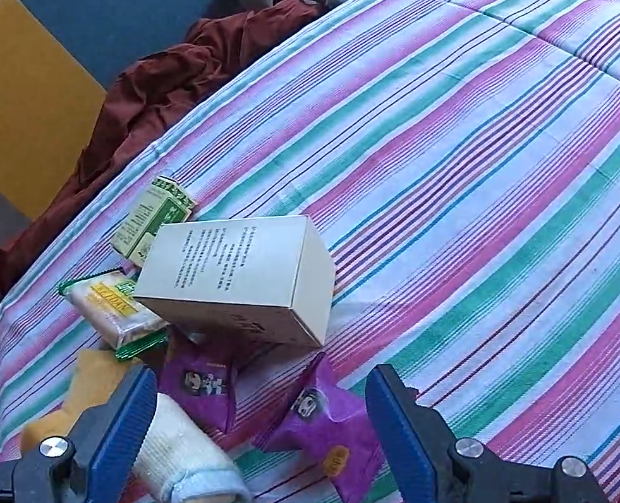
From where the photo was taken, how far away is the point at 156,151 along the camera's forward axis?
1.252 ft

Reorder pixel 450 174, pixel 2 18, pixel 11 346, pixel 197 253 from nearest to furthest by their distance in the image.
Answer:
1. pixel 197 253
2. pixel 450 174
3. pixel 11 346
4. pixel 2 18

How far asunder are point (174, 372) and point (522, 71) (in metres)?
0.315

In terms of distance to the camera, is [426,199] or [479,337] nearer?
[479,337]

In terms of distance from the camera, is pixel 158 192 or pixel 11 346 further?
pixel 11 346

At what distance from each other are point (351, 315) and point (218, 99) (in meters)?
0.288

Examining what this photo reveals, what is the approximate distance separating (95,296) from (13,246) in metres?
0.277

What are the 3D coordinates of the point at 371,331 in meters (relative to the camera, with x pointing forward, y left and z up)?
(0.195, -0.032, -0.041)

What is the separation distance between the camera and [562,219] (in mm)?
178

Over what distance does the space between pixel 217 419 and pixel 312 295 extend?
0.263 feet

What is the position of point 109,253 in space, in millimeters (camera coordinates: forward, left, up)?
(328, 187, -1)

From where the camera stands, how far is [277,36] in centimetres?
49.0

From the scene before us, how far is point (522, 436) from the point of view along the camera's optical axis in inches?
5.40

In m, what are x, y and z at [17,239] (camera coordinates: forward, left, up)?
(0.401, 0.378, 0.020)

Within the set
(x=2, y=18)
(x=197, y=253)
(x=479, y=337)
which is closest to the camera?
(x=479, y=337)

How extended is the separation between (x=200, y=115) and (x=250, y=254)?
25.5 cm

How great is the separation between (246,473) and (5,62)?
945 mm

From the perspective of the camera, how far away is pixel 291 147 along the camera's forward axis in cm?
29.3

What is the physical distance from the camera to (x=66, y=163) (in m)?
0.779

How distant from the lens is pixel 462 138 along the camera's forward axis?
231 mm

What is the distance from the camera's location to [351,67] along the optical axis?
31.8cm

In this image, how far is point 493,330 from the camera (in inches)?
6.61

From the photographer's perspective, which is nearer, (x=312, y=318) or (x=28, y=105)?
(x=312, y=318)
